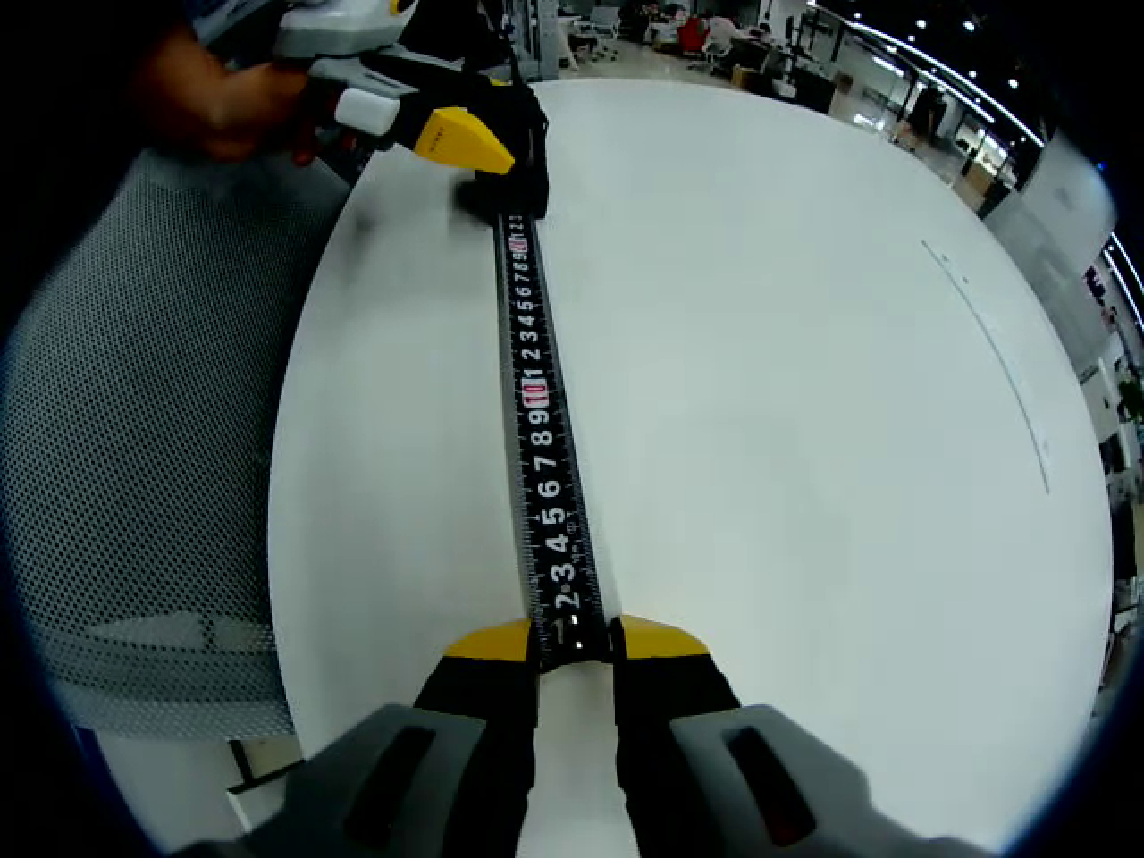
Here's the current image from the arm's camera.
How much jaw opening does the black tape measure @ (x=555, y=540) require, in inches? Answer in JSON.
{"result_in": 0.9}

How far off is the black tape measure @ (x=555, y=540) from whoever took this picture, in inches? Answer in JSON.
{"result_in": 4.7}

